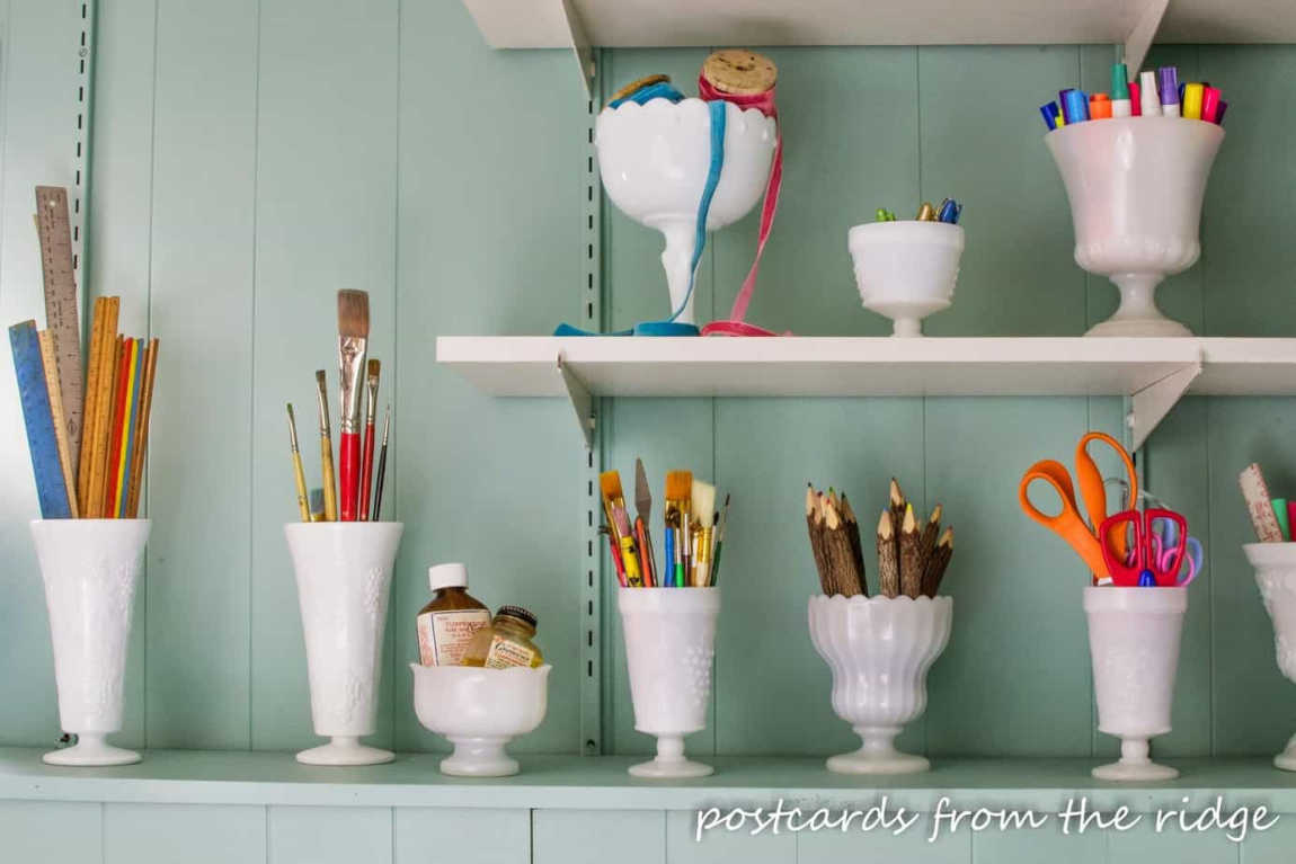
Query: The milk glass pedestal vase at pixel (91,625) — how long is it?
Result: 0.24 meters
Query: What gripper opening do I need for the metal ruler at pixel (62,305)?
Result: 0.03 meters
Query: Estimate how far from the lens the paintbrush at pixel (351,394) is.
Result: 2.29 meters
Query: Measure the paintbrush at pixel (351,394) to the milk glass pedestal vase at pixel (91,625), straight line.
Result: 0.34 meters
